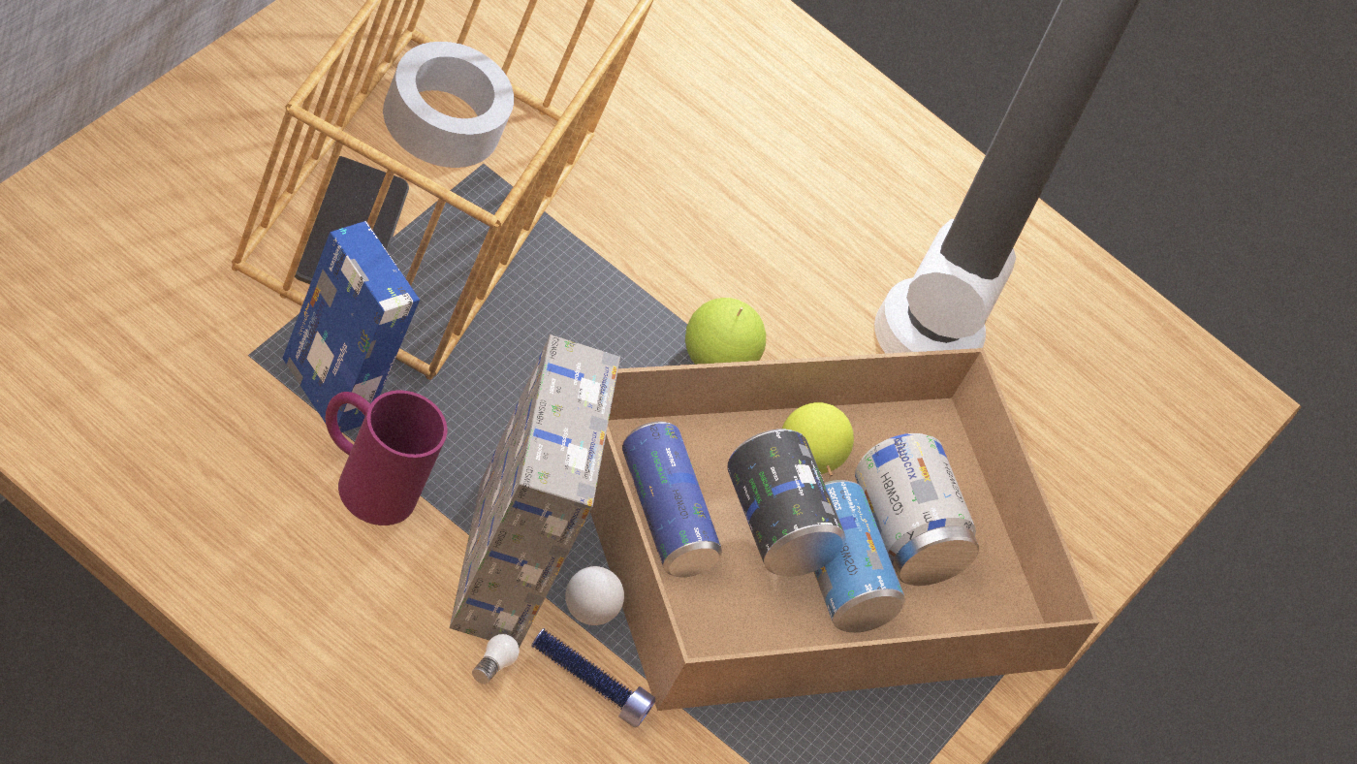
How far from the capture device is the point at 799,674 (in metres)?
2.852

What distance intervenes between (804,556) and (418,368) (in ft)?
1.245

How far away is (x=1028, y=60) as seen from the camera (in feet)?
14.564

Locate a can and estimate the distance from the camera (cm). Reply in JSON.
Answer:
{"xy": [859, 567], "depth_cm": 290.5}

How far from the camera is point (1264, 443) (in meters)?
3.248

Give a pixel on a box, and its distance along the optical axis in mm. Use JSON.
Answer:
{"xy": [350, 323], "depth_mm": 2814}

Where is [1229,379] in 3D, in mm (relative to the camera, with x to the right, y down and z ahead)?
(537, -2, 3285)

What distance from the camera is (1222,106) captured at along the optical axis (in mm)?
4508

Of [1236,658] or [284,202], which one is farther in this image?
[1236,658]

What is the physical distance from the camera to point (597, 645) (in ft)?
9.352

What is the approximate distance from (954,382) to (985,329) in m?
0.078

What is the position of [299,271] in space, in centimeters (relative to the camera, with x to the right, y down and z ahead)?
(-33.5, -9.7, 298.2)

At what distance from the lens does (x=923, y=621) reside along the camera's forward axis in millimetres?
2975

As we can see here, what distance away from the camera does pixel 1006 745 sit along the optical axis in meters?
3.739

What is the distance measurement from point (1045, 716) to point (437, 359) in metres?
1.115

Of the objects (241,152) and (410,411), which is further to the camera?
(241,152)

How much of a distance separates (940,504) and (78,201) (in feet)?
2.631

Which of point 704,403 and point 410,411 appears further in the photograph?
point 704,403

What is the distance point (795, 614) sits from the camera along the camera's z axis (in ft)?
9.627
